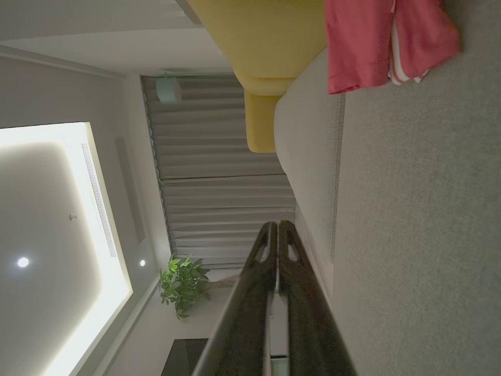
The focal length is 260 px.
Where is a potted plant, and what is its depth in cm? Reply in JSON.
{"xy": [183, 280], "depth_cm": 319.9}
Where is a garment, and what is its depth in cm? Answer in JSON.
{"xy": [392, 38], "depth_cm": 17.6}
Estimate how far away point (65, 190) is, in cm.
217.5
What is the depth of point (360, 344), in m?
0.305
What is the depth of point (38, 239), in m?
1.904
